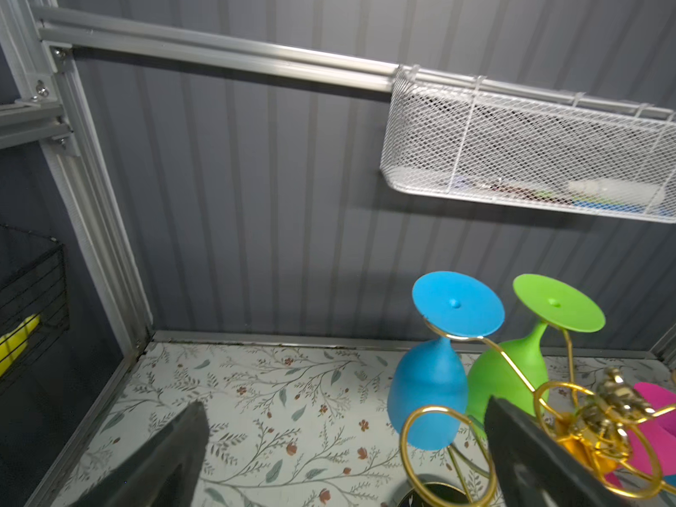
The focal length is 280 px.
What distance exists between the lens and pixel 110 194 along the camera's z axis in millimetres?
456

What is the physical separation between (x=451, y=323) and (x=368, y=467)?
0.31 m

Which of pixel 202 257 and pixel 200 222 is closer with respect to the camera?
pixel 200 222

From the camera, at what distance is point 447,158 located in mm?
311

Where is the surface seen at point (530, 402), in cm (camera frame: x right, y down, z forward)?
(20.1, 14.5, 28.9)

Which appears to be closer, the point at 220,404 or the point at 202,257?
the point at 220,404

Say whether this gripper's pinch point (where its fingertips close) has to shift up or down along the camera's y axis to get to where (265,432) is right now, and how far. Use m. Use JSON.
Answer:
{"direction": "down", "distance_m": 0.205}

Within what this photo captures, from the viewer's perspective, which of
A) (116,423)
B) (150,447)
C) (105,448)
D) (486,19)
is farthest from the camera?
(116,423)

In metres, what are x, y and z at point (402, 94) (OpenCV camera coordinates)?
(0.077, -0.177, 0.334)

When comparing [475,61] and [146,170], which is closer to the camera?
[475,61]

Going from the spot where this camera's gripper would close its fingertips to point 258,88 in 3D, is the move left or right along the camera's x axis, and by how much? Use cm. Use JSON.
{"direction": "left", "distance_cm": 10.9}

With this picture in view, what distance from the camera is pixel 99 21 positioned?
1.098 ft

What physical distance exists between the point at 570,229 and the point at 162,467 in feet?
2.13

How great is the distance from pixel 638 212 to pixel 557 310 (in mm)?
228

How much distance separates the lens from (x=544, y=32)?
0.36 meters

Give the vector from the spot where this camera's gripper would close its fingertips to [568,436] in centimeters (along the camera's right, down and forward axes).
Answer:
(14.6, 5.9, 8.4)

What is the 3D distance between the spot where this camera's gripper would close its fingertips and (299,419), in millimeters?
421

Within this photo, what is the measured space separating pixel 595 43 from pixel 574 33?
0.114 ft

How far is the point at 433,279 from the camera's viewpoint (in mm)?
269

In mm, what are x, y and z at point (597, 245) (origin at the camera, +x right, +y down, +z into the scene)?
(499, -15, 526)

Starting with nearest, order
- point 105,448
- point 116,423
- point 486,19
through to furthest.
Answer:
point 486,19, point 105,448, point 116,423

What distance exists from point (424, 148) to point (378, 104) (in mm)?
135

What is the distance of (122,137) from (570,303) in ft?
1.93

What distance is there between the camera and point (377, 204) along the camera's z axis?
47.7 cm

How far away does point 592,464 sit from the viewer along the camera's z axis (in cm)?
16.7

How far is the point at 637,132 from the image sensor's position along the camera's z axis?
308 millimetres

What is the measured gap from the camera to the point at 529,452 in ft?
0.24
